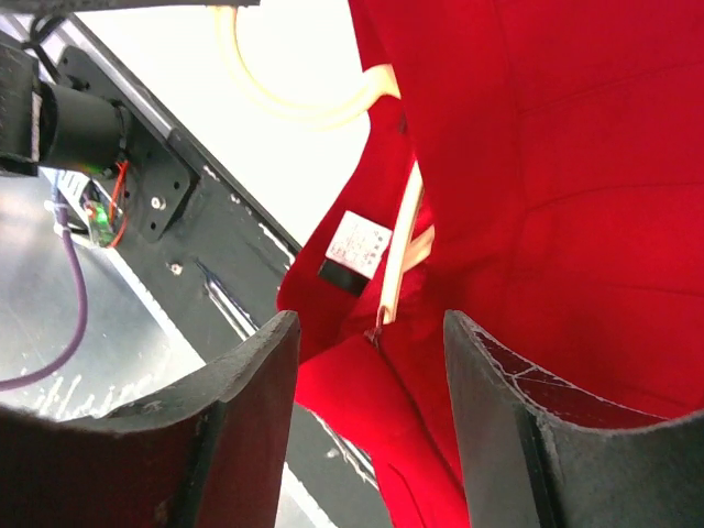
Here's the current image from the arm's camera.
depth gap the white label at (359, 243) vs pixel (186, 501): 22.5 cm
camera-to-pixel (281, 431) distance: 11.8 cm
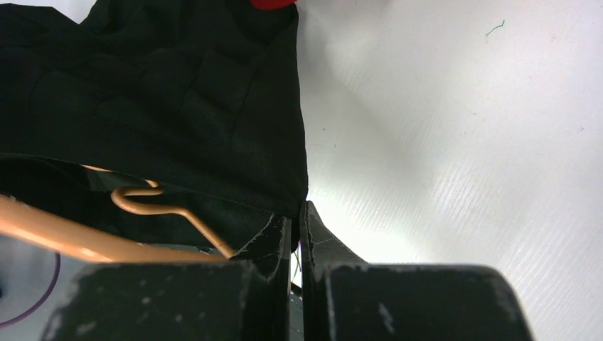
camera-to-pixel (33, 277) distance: 53.0 cm
